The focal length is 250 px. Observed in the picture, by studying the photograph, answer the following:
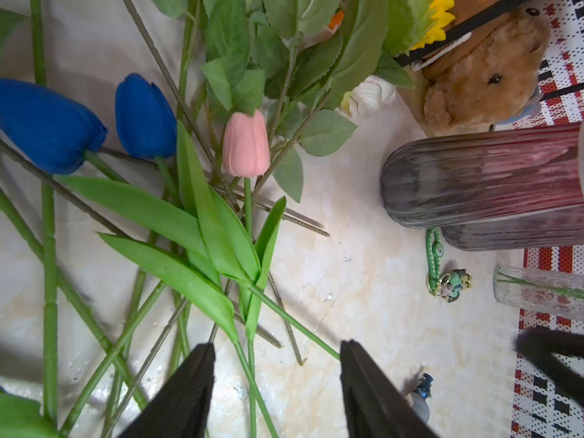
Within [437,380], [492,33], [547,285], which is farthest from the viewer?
[547,285]

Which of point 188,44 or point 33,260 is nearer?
point 33,260

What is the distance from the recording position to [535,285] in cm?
48.4

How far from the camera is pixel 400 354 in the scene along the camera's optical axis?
34.3 cm

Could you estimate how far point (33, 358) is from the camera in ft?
0.44

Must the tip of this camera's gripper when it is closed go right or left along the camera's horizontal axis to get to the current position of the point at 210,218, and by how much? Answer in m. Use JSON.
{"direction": "left", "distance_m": 0.045}

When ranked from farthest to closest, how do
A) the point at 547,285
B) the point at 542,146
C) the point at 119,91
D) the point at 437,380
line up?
the point at 547,285
the point at 437,380
the point at 542,146
the point at 119,91

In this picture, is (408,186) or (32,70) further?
(408,186)

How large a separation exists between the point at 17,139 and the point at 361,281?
30.4 cm

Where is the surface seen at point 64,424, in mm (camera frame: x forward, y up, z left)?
(133, -110, 130)

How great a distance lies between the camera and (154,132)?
136mm

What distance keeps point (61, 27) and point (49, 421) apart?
21.2 centimetres

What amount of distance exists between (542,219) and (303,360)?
32.9 centimetres

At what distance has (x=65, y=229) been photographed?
5.64 inches

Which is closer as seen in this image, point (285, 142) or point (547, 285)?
point (285, 142)

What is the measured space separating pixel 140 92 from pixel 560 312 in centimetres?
68.3

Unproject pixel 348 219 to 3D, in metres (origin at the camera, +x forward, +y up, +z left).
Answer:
(0.289, 0.000, -0.064)

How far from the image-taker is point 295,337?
0.24m

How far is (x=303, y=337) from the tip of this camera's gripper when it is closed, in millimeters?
167

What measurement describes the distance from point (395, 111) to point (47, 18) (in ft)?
1.17

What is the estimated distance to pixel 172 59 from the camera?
18.0cm

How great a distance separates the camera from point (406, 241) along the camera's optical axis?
0.36 m

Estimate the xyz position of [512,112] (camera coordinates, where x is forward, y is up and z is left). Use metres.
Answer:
(0.327, 0.126, -0.276)

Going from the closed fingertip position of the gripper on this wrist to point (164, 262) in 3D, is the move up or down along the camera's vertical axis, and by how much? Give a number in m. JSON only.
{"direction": "up", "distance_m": 0.025}

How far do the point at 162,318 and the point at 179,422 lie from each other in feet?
0.43

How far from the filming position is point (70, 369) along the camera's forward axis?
14.4 cm

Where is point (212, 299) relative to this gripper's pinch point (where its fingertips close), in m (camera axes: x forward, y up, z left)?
(0.064, 0.000, 0.046)
